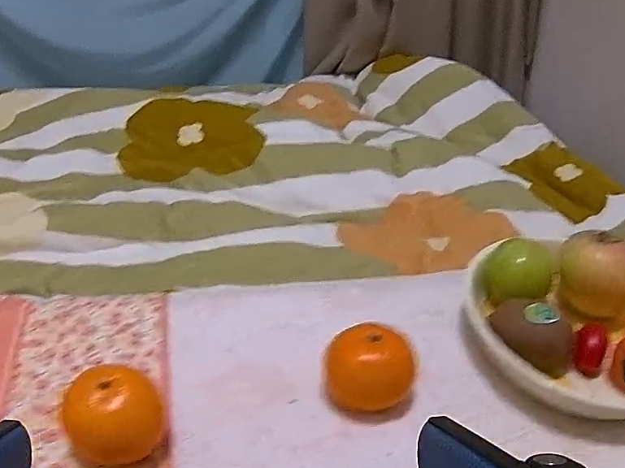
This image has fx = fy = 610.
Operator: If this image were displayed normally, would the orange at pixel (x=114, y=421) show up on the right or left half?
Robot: left
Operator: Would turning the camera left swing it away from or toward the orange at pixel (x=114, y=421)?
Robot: toward
